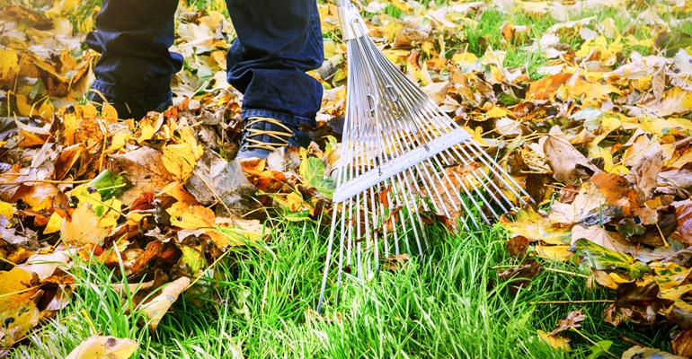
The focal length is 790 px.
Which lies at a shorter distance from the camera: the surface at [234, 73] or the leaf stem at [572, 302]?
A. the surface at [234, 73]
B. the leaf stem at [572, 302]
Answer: B. the leaf stem at [572, 302]
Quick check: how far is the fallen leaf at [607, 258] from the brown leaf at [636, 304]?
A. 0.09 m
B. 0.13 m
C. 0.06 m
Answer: B. 0.13 m
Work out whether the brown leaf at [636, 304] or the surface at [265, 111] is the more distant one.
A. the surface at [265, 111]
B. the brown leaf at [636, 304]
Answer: A. the surface at [265, 111]
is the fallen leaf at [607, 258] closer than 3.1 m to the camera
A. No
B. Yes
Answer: B. Yes
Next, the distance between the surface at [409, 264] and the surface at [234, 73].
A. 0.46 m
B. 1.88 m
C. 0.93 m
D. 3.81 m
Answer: C. 0.93 m
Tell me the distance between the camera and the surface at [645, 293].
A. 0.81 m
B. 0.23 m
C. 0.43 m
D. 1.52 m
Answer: D. 1.52 m
